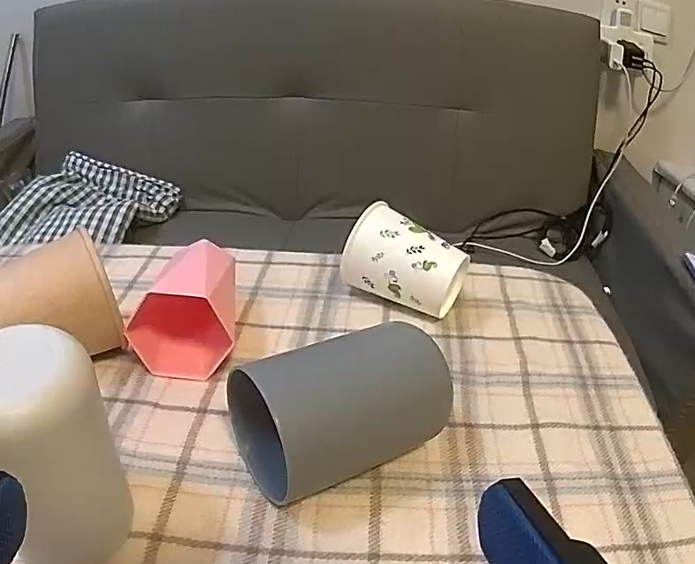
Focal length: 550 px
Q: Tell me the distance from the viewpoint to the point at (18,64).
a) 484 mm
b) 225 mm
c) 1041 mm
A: c)
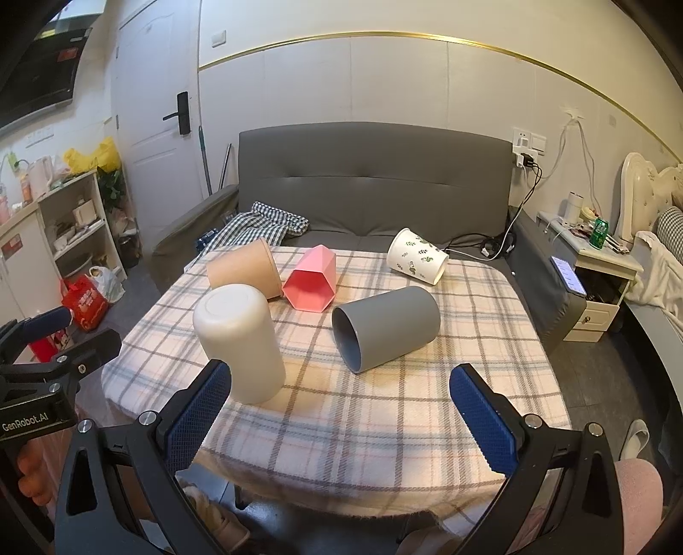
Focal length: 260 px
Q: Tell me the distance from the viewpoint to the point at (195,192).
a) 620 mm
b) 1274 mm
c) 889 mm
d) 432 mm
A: b)
